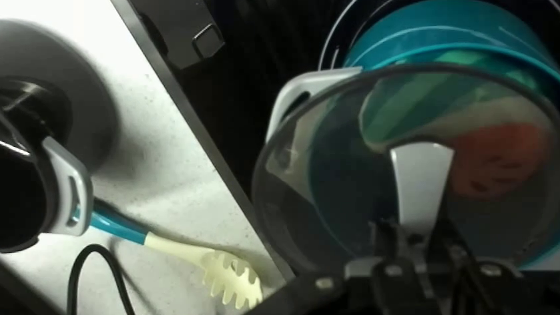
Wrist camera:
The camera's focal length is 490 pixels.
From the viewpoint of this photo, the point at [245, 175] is 0.319 m away.
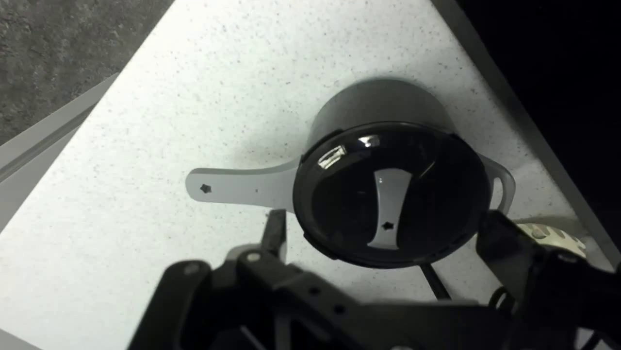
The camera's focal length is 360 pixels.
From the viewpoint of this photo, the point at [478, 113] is 0.258 m away.
